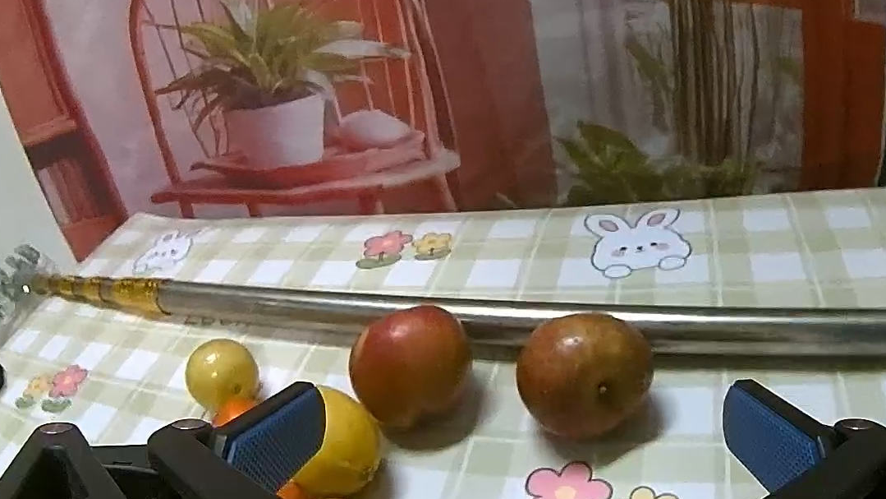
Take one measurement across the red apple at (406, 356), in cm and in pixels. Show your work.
Actual span ≈ 6.2 cm
Opposite edges: (386, 315), (438, 419)
Span in pixels = sqrt((438 - 386)^2 + (419 - 315)^2) = 116 px
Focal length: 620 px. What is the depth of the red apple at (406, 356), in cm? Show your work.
Distance = focal length * actual span / span in pixels = 620 * 6.2 / 116 = 33.1 cm
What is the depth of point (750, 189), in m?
0.690
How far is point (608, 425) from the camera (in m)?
0.293
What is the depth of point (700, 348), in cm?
33.1
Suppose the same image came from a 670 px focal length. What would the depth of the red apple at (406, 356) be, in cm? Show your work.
Distance = focal length * actual span / span in pixels = 670 * 6.2 / 116 = 35.8 cm
